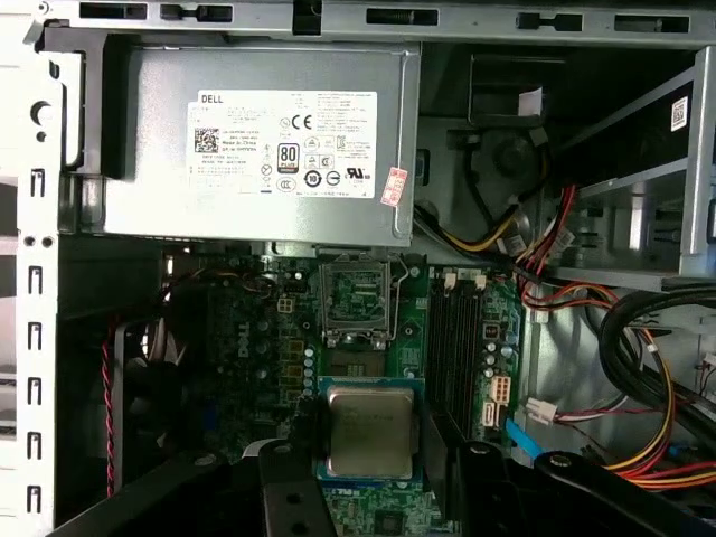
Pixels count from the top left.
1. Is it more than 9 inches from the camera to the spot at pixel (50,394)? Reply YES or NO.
NO.
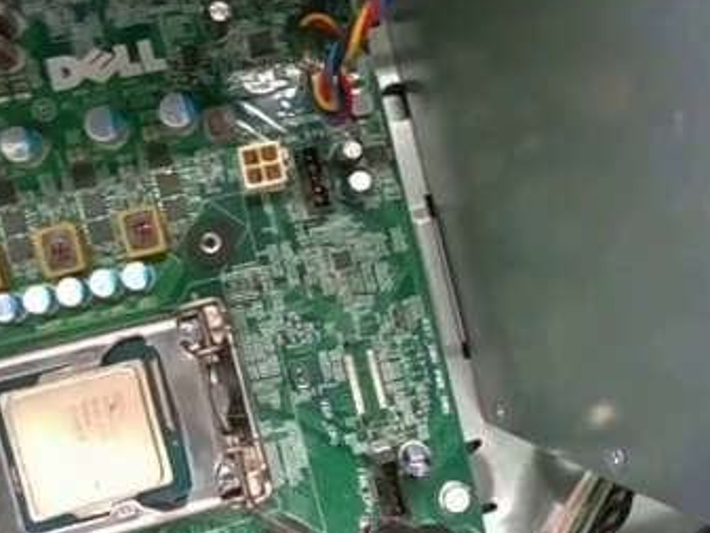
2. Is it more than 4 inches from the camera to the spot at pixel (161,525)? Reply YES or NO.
YES.
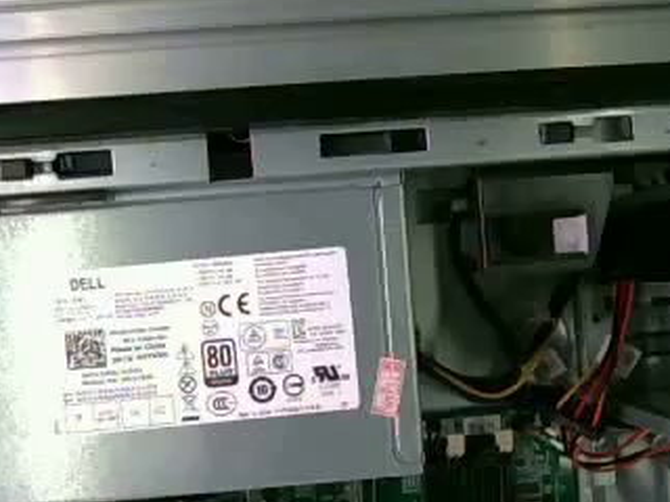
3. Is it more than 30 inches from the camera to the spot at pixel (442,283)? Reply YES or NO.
NO.
